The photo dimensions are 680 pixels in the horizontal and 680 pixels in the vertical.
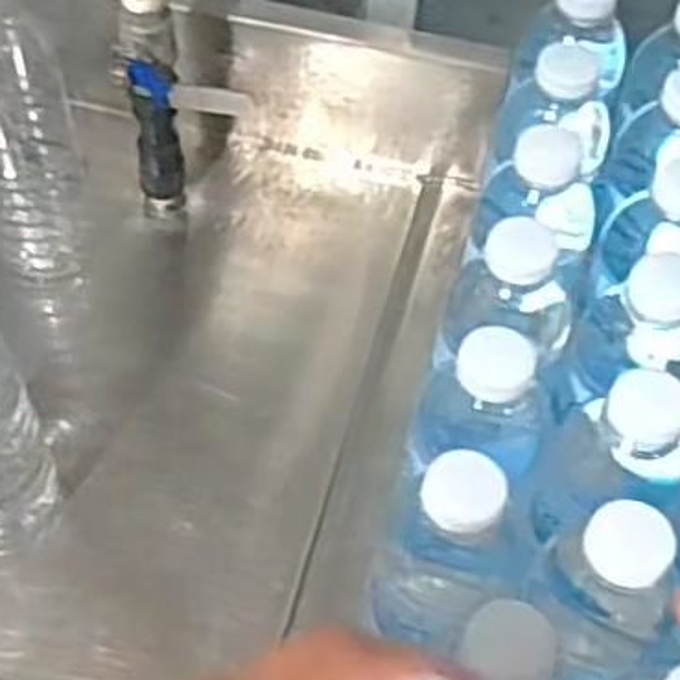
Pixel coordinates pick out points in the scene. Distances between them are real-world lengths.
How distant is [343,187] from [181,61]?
0.130 metres

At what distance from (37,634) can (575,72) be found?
390 mm

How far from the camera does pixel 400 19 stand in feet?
2.277

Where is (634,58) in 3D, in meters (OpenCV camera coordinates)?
(0.163, -0.157, 0.643)

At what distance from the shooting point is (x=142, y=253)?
722 millimetres

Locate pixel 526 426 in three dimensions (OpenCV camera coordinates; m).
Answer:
(0.079, 0.037, 0.495)

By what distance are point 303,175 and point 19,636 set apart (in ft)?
1.117

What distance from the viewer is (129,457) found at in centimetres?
62.1

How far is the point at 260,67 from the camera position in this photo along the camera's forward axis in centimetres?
70.8

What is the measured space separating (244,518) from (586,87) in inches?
11.12

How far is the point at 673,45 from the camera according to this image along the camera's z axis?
629 millimetres

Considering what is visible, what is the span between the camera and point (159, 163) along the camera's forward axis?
689mm

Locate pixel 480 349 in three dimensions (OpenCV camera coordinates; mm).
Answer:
(57, 4, 468)

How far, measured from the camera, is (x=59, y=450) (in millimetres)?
620

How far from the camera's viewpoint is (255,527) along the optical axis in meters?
0.596

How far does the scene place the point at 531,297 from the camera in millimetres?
506
